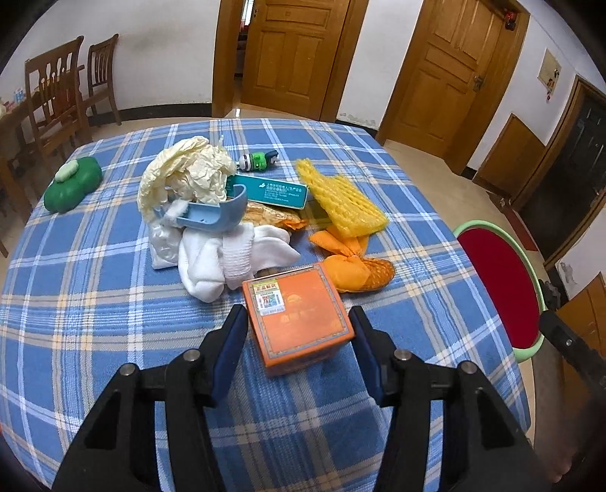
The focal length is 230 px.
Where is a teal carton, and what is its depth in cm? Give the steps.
Location: (273, 191)
Opposite edges: (264, 203), (269, 178)
Apparent size = √((269 − 264)² + (203 − 178)²) = 25 px
Real size ≈ 1.9 cm
Depth = focal length × real size ÷ apparent size = 230 × 1.9 ÷ 25 = 17.5 cm
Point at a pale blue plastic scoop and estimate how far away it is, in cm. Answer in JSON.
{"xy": [212, 215], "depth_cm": 13.4}
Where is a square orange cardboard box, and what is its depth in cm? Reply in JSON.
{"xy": [299, 318], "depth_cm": 10.2}
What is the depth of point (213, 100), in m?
1.468
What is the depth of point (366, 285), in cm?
15.5
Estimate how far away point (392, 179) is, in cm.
29.4
